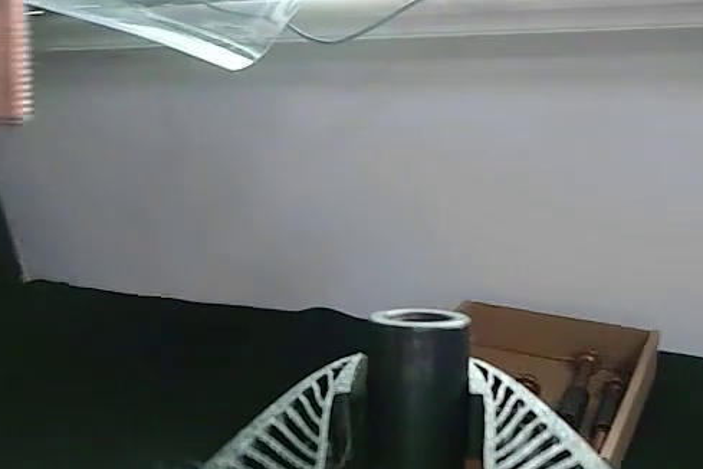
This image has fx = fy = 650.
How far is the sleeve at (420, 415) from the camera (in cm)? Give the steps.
True span: about 1.9 cm
Endpoints: (368, 415), (467, 415)
Apparent span = 467 - 368 = 99 px
Depth = focal length * true span / apparent span = 650 * 1.9 / 99 = 12.5 cm
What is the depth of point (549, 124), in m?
0.49
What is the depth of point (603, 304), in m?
0.53
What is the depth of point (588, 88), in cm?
46.5
